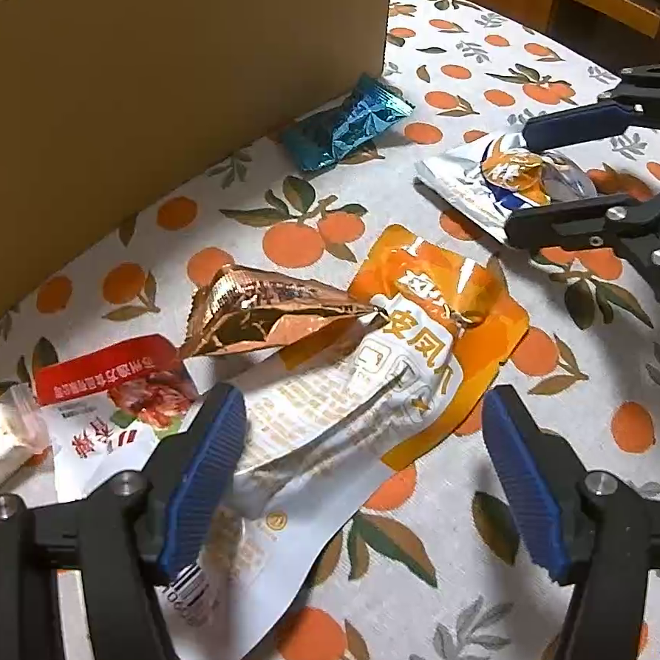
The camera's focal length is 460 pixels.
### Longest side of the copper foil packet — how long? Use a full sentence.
The real-world length of the copper foil packet comes to approximately 5.8 cm.

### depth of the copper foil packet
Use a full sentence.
The camera depth at the copper foil packet is 12.8 cm.

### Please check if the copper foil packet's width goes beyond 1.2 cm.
yes

